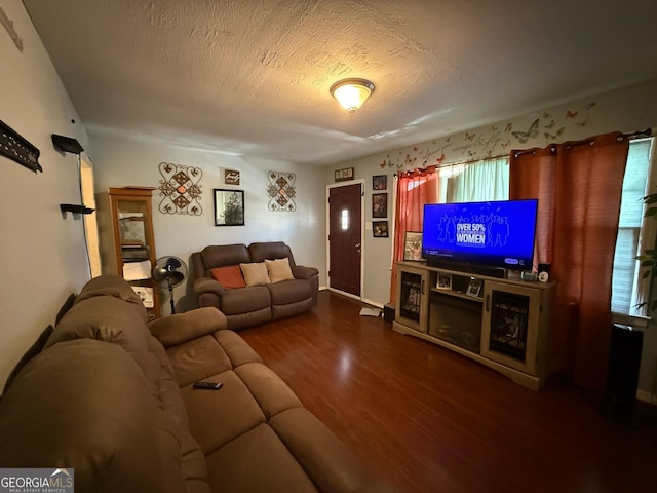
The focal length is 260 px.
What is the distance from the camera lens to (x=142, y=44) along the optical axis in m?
1.45

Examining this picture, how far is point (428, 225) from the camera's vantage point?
9.79 ft

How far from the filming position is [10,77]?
1.02m

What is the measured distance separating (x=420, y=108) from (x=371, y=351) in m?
2.38

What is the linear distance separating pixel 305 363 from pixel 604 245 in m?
2.67

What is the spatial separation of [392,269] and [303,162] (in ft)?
8.04

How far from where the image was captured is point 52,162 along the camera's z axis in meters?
1.44

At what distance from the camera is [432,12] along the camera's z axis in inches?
48.9

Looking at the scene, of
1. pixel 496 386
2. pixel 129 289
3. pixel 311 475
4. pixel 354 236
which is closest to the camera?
pixel 311 475

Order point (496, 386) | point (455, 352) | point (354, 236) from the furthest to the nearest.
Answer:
point (354, 236), point (455, 352), point (496, 386)

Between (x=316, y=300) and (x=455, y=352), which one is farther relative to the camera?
(x=316, y=300)

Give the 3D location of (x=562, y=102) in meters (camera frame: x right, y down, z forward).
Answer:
(1.97, -1.22, 2.21)

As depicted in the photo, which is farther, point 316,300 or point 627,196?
point 316,300

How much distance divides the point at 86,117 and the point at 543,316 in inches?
173

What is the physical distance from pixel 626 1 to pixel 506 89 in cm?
81

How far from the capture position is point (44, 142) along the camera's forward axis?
1.34 m

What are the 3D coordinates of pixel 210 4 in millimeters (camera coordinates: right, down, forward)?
(-533, -1096, 1187)

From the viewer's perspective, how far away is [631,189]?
6.59ft

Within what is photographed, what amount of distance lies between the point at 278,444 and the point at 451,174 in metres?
3.06

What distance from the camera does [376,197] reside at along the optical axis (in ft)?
13.3

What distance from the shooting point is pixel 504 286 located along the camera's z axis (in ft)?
7.53

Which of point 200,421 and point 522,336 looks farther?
point 522,336

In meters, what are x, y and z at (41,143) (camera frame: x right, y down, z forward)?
(-1.42, -0.51, 1.30)
